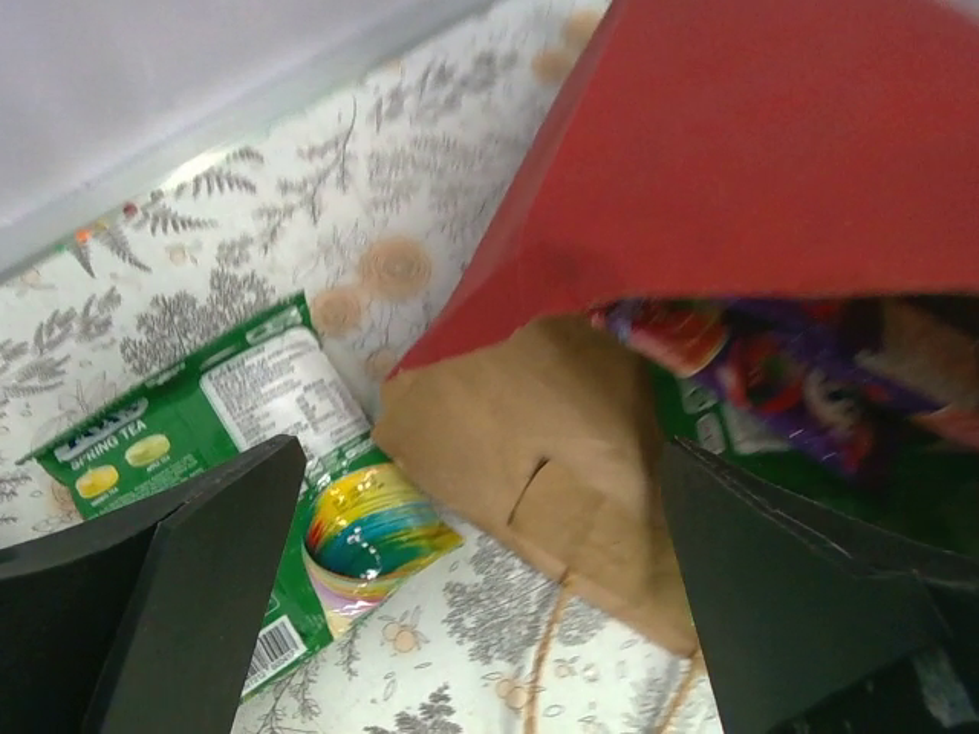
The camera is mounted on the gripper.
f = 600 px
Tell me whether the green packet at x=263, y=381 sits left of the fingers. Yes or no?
yes

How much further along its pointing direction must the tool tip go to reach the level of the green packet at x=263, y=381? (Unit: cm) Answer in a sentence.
The along-axis distance from the fingertips to the green packet at x=263, y=381 works out to 9.5 centimeters.

